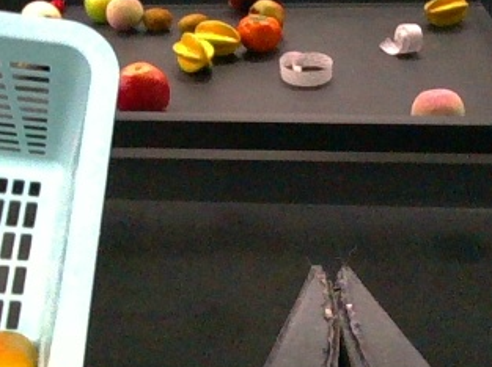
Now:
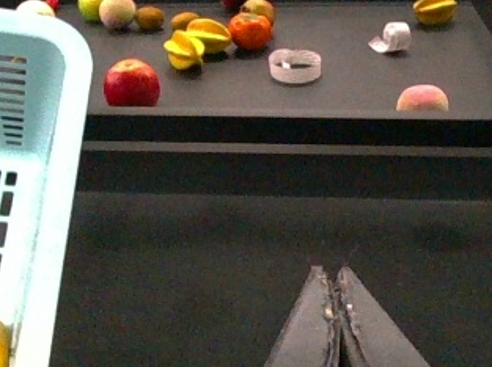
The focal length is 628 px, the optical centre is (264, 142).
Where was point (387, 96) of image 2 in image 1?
[400, 100]
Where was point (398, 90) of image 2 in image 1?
[411, 94]
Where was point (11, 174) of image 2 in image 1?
[35, 184]
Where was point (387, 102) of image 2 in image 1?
[401, 107]
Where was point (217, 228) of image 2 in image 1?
[234, 236]
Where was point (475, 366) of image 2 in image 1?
out of view
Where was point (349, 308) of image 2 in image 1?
on the gripper
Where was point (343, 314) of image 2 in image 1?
on the gripper
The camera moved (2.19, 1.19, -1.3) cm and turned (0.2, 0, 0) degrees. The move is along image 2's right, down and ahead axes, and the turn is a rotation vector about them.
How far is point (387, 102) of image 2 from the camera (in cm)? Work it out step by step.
Match in image 1: (401, 107)
Lens distortion: small
Corrected for the turn = (401, 107) rotated by (-0.2, 0, 0) degrees = (401, 109)
Parallax in x = 401 - 387 = 14 px
Pixels from centre = 401 - 264 = 137 px
Depth = (focal length * move right - pixels from centre * move ahead) / parallax = (628 * 2.19 - 137 * (-1.3)) / 14 = (1375.32 - (-178.1)) / 14 = 1553.42 / 14 = 111.0 cm
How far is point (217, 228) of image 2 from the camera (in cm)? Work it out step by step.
Match in image 1: (234, 236)
Lens distortion: small
Corrected for the turn = (234, 236) rotated by (-0.2, 0, 0) degrees = (234, 238)
Parallax in x = 234 - 217 = 17 px
Pixels from centre = 234 - 264 = -30 px
Depth = (focal length * move right - pixels from centre * move ahead) / parallax = (628 * 2.19 - (-30) * (-1.3)) / 17 = (1375.32 - 39) / 17 = 1336.32 / 17 = 78.6 cm
